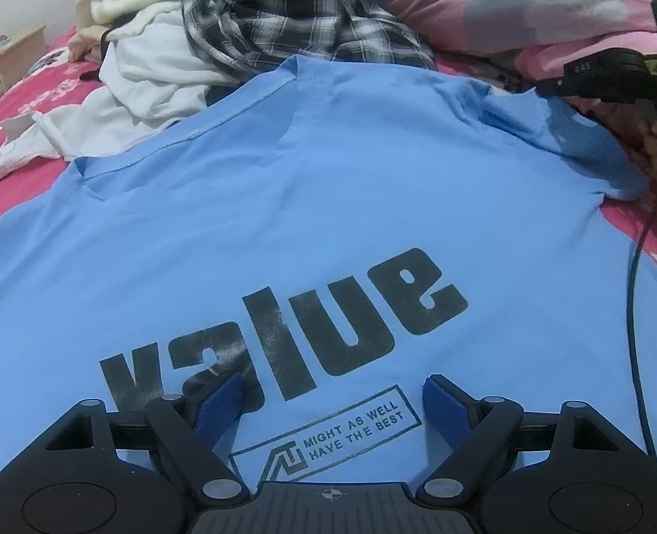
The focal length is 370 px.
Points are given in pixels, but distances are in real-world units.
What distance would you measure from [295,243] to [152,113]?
0.202m

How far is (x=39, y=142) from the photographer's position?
25.8 centimetres

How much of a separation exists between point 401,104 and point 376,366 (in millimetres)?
213

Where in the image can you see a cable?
[630, 314]

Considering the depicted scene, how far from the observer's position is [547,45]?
1.047 ft

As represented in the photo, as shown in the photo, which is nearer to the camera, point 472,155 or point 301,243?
point 301,243

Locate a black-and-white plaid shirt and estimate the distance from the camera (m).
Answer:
(282,19), 0.345 m

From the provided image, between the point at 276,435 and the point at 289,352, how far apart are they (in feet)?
0.123

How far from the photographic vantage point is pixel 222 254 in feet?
0.632

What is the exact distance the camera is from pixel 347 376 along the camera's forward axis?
0.152m

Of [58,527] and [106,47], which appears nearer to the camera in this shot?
[58,527]

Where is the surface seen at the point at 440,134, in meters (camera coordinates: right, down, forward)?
(0.086, -0.104, 0.271)

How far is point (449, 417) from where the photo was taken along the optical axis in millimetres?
111

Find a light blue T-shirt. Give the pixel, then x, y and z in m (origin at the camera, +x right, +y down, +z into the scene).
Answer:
(282,204), at (-0.027, -0.037, 0.220)

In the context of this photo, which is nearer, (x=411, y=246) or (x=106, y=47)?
(x=411, y=246)

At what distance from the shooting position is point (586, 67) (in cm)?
21.5

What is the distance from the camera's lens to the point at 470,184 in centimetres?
23.8

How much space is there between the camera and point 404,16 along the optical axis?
0.424 m

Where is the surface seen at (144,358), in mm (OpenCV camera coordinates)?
(-82, 39, 150)

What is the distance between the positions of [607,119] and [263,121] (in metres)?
0.374
